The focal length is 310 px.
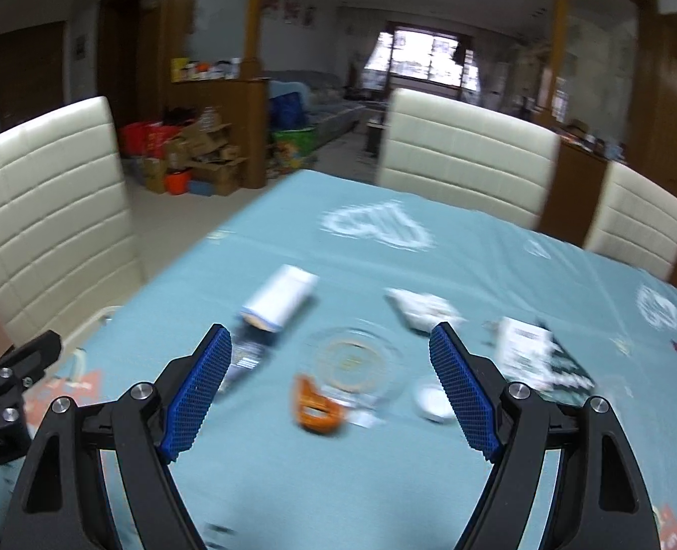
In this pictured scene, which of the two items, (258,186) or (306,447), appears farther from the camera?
(258,186)

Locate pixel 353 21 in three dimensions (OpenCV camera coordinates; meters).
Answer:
(0.301, -4.544, 4.215)

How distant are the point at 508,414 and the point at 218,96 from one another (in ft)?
8.146

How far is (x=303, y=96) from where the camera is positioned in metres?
2.489

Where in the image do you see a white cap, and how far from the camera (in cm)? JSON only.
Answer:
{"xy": [434, 399], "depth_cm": 23.6}

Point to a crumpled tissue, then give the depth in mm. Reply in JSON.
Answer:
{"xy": [422, 309], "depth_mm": 294}

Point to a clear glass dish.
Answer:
[357,362]

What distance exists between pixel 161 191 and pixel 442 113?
7.510ft

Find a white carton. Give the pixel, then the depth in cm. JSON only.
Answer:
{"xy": [284, 299], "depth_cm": 28.2}

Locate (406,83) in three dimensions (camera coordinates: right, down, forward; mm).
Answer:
(1258, -3418, 4702)

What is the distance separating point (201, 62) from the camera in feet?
6.343

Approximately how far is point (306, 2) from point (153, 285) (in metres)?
4.873

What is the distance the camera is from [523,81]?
324.6 cm

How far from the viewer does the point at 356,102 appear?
178.34 inches

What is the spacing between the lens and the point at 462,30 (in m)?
3.788

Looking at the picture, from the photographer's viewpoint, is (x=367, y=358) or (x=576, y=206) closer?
(x=367, y=358)

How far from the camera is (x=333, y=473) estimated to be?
0.185m

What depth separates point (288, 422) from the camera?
8.38 inches

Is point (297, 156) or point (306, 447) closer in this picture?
point (306, 447)

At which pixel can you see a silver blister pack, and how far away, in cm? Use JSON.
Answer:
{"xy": [246, 357], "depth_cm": 25.3}

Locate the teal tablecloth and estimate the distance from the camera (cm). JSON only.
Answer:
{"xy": [331, 472], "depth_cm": 18.6}

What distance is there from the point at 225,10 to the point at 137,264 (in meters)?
2.457

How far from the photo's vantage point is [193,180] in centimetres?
214.2
